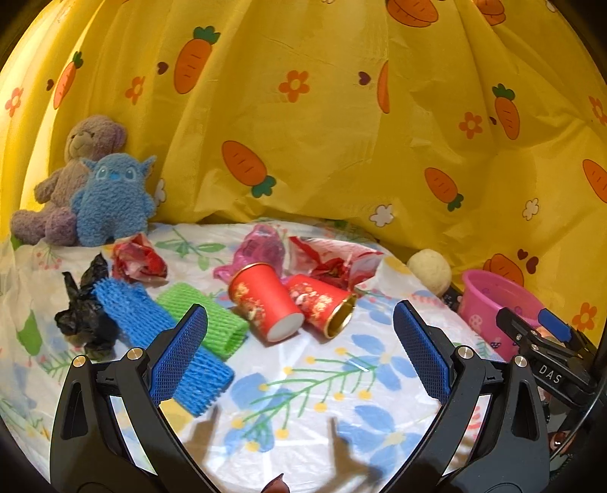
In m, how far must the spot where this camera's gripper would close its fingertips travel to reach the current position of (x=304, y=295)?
0.152

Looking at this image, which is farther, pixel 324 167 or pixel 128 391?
pixel 324 167

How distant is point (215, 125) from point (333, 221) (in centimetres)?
37.3

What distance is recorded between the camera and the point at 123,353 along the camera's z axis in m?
0.171

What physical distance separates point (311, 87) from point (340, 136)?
0.130 meters

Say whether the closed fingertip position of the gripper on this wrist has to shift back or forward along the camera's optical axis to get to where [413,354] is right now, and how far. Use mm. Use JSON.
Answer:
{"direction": "back", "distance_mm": 47}

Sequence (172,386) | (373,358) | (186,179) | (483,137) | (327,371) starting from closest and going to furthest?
(172,386), (327,371), (373,358), (186,179), (483,137)

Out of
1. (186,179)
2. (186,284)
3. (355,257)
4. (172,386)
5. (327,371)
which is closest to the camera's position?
(172,386)

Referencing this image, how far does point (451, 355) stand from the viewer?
0.064 metres

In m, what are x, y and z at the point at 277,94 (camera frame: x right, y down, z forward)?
(-0.052, -0.339, 0.454)

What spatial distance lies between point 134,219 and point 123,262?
15.0 centimetres

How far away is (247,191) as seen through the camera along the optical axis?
545mm

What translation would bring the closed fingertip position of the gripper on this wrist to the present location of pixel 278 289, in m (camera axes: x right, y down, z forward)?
(-0.025, 0.019, 0.128)

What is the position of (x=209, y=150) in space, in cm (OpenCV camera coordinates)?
(-19.2, -19.3, 43.5)

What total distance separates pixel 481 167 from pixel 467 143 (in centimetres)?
9.6

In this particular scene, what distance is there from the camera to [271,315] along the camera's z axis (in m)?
0.231

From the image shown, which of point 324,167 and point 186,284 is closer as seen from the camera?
point 186,284

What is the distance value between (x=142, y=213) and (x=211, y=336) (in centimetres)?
33.0

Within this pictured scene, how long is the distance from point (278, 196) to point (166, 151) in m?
0.291

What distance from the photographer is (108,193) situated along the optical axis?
0.318 m

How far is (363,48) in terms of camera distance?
337 mm

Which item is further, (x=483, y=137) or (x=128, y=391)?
(x=483, y=137)

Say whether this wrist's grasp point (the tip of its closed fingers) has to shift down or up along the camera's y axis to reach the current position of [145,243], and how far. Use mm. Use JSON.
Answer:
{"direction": "up", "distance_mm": 33}

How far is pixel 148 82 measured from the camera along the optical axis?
33.9 centimetres

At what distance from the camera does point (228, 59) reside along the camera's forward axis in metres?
0.335

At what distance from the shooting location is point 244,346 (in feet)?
0.777

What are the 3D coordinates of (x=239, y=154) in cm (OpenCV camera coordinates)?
(-14.2, -20.5, 50.0)
